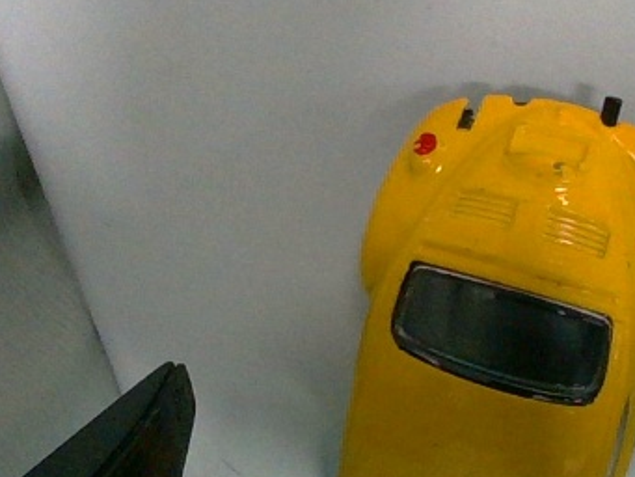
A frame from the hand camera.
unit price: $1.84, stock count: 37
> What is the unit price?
$1.84
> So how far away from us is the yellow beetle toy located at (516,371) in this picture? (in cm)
~8.4 cm
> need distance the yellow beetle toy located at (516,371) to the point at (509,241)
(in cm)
~1.5 cm
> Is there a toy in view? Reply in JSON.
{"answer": "yes"}
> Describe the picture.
A yellow toy car with a dark window and a red tail light sits on a pale grey surface, with a dark gripper tip at the lower left.
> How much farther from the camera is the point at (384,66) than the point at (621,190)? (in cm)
~2.5 cm
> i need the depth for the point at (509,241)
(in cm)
~8.5 cm
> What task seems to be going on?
Possibly picking up a toy car
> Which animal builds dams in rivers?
The beaver
